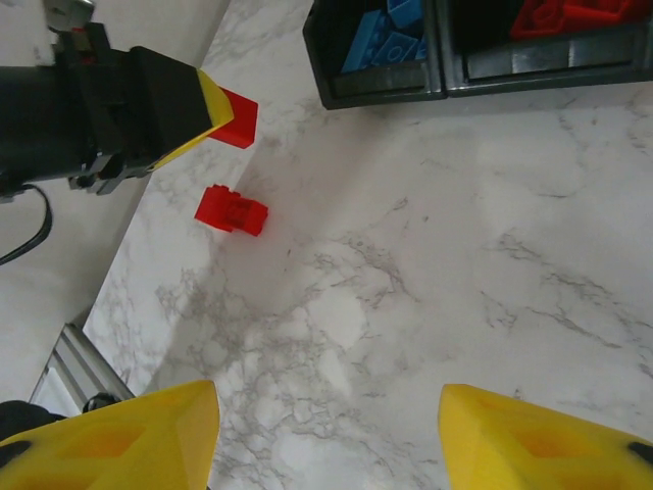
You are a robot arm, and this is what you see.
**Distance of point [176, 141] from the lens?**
Approximately 22.6 cm

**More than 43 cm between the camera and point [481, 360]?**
No

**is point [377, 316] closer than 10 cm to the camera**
No

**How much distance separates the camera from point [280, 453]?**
Approximately 30.4 cm

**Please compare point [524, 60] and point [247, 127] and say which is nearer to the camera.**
Point [524, 60]

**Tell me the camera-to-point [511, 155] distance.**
Approximately 26.5 cm

